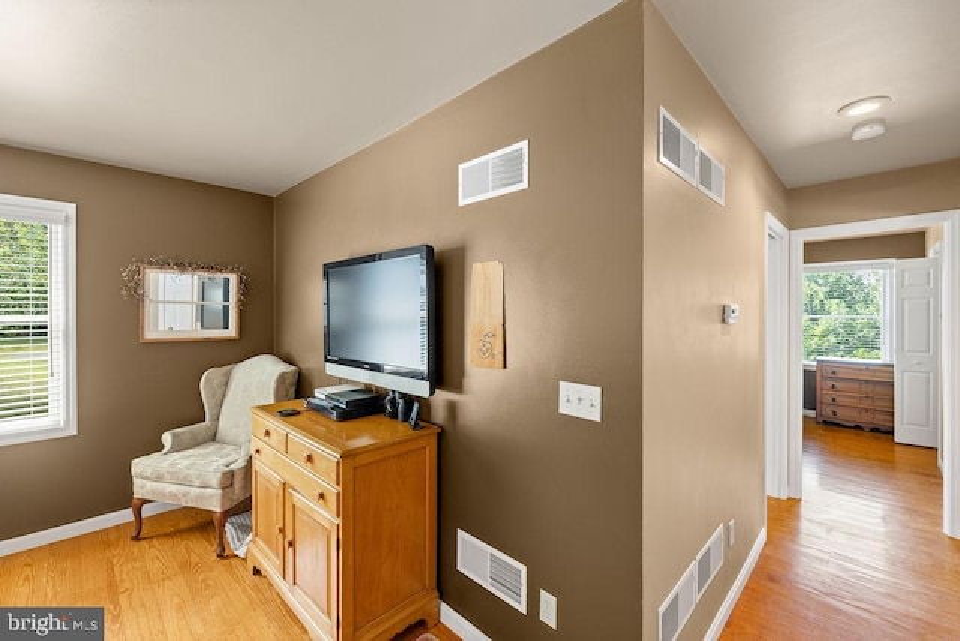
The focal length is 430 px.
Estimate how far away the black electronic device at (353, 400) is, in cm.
221.3
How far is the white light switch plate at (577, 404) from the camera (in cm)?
149.9
